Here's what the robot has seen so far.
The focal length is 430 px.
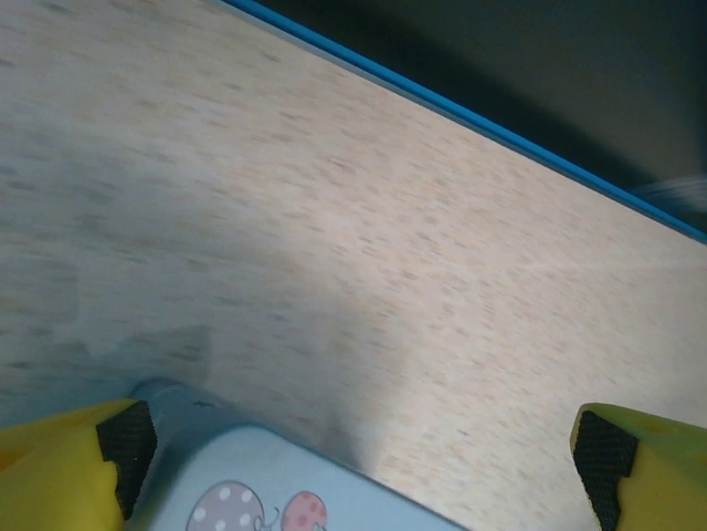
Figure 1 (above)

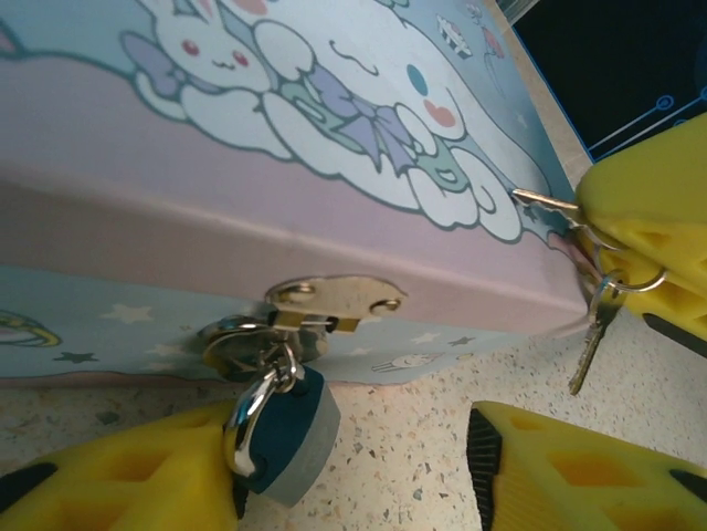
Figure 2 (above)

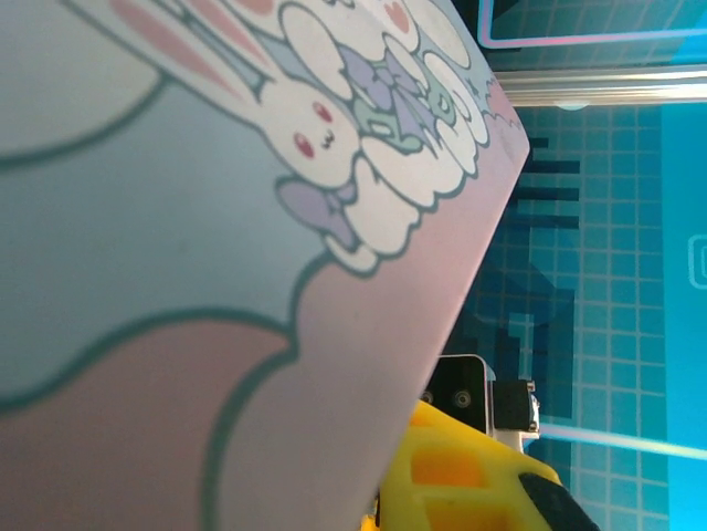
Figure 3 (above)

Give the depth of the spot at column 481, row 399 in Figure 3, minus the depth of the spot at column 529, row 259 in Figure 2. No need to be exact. 12 cm.
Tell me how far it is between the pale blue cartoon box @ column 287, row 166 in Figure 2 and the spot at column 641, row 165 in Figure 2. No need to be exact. 8 cm.
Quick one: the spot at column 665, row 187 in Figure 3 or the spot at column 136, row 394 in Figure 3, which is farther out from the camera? The spot at column 665, row 187 in Figure 3.
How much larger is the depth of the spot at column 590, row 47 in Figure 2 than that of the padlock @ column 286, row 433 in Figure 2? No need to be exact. 51 cm.
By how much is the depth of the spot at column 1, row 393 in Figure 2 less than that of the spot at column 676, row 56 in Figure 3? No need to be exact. 51 cm.
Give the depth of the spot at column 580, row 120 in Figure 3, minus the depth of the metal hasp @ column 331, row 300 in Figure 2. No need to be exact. 60 cm.
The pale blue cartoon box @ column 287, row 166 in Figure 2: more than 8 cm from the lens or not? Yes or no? No.
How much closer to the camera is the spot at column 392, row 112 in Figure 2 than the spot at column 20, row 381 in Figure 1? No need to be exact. 6 cm.
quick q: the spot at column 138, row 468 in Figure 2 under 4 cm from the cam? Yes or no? No.
